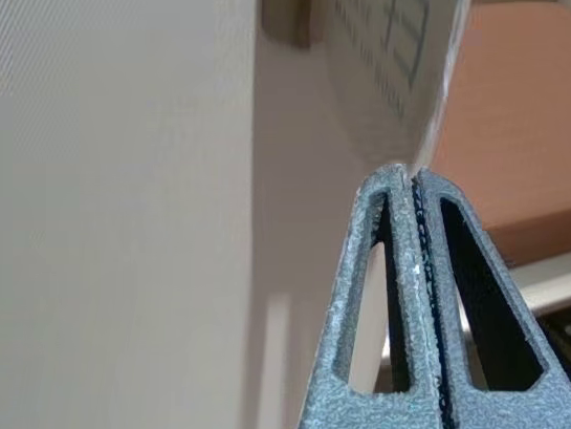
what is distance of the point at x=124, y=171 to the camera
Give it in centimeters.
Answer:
Estimated at 29.1 centimeters.
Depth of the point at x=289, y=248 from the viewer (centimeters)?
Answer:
Depth: 36.6 centimeters.
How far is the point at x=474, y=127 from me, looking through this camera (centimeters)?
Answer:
The camera is 80.0 centimeters from the point at x=474, y=127.
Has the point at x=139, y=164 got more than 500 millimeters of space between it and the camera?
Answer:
no
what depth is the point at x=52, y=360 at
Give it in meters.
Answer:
Roughly 0.347 meters.
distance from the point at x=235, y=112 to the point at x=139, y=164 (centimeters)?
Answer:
I get 4.5 centimeters.
